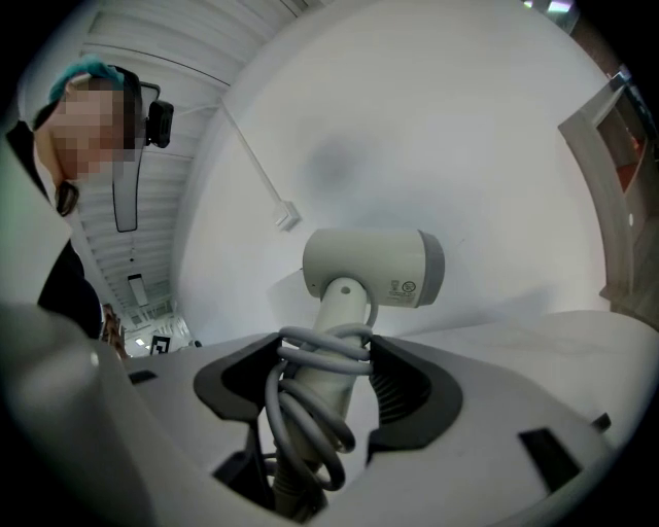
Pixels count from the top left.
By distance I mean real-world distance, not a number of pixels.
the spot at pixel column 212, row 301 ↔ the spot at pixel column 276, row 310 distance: 115.7 cm
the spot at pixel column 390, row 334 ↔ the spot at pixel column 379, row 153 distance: 59.1 cm
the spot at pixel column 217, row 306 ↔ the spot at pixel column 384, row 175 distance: 145.6 cm
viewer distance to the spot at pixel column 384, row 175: 42.2 cm
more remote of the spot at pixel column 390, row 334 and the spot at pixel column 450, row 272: the spot at pixel column 390, row 334
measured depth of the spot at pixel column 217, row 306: 113.0 cm
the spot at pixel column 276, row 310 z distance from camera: 43.7 cm
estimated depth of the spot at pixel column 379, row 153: 41.4 cm
